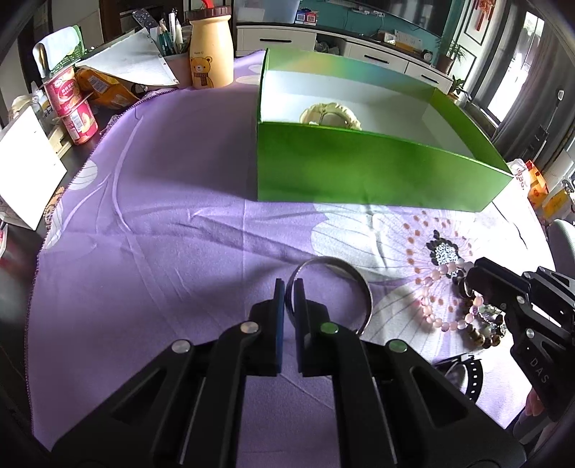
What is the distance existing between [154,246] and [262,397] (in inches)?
5.03

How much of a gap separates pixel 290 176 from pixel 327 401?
15.2 centimetres

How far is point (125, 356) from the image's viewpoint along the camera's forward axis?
0.099 m

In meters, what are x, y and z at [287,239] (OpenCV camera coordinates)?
(0.000, 0.008, 0.157)

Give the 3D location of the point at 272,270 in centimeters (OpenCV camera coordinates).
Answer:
(-1.0, 2.8, 14.6)

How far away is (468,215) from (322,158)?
0.207 meters

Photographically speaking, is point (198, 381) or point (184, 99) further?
point (184, 99)

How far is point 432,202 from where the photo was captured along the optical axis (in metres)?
0.184

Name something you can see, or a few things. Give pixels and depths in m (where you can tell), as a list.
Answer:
- pale bracelet [330, 115]
- green box [359, 173]: 0.150 m
- purple floral cloth [161, 233]: 0.148 m
- silver bangle [345, 283]

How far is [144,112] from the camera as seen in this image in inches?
9.39

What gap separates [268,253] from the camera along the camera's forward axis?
0.151m

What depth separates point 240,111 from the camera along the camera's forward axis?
244 mm

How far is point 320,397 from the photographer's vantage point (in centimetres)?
10.5

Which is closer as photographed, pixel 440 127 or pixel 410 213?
pixel 410 213

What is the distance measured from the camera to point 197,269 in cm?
13.9

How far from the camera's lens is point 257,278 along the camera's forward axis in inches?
5.58

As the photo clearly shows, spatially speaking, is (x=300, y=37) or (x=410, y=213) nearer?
(x=410, y=213)

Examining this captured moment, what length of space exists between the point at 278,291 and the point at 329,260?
0.058m
